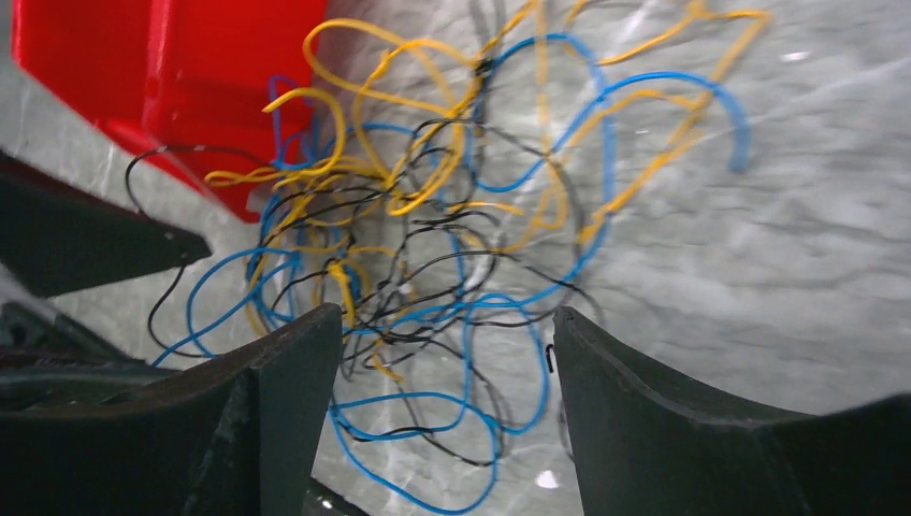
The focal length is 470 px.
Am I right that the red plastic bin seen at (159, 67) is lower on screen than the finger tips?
No.
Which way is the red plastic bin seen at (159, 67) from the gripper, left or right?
Left.
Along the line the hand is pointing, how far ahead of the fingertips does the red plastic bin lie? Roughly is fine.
8 centimeters.
